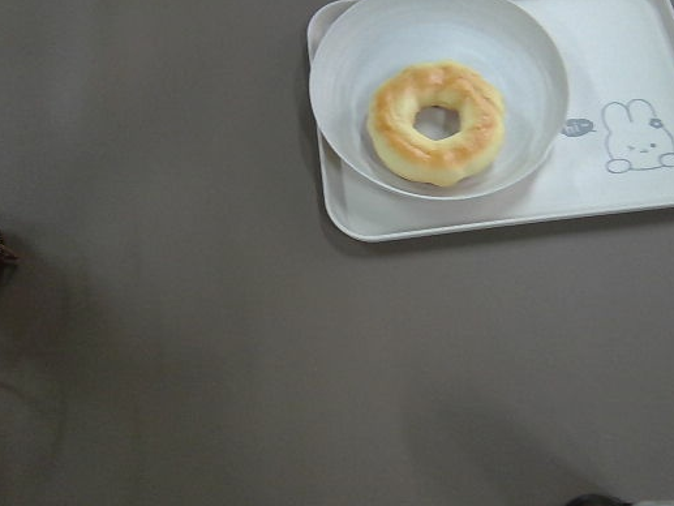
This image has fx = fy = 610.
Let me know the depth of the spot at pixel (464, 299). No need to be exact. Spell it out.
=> Four hundred twenty-seven millimetres.
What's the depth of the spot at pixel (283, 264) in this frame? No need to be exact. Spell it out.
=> Four hundred forty-six millimetres.
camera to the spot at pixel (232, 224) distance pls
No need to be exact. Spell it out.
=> Four hundred sixty millimetres.
